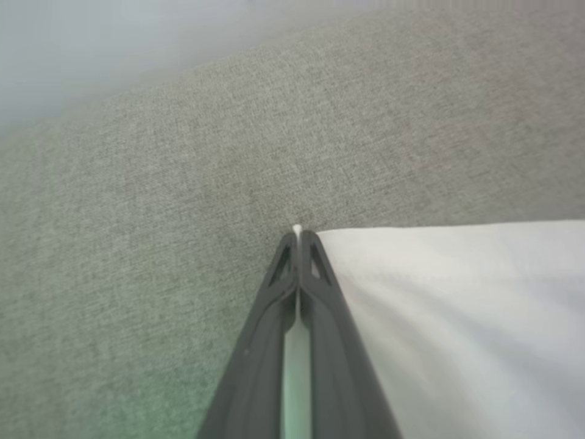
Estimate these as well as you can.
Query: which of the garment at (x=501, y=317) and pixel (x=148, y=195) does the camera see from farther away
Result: pixel (x=148, y=195)
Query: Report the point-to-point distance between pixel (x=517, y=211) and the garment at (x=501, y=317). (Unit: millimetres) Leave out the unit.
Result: 36
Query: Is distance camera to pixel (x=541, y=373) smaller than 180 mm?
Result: Yes.
